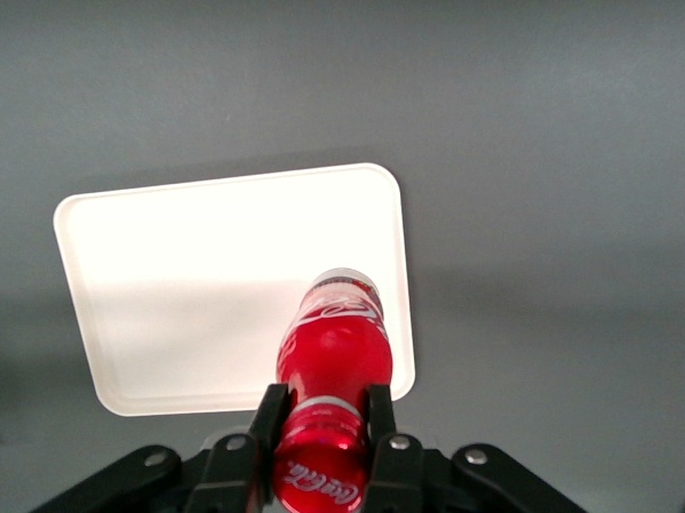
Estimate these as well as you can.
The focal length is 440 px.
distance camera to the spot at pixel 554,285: 0.473 m
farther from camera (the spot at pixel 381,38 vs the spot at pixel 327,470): the spot at pixel 381,38
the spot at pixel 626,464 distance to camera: 0.510 m
